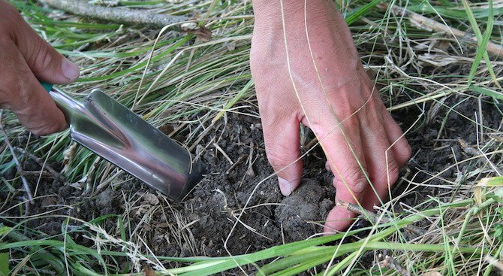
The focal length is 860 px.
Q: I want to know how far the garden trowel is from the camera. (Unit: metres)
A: 0.660
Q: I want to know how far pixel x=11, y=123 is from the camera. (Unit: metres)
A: 0.744
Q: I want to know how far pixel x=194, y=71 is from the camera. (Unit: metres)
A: 0.739
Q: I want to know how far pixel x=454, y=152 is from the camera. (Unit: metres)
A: 0.645
